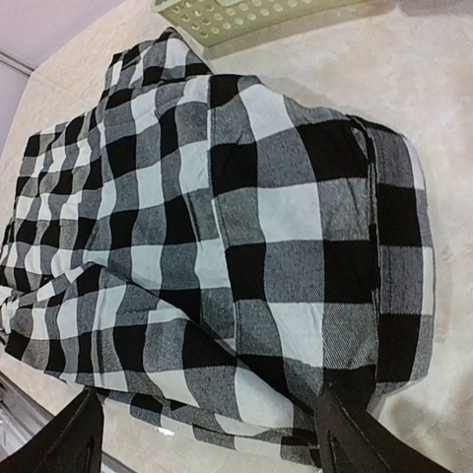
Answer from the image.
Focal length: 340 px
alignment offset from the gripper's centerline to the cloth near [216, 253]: right: 1 centimeter and down: 3 centimeters
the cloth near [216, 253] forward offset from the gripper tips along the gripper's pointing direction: 16 centimeters
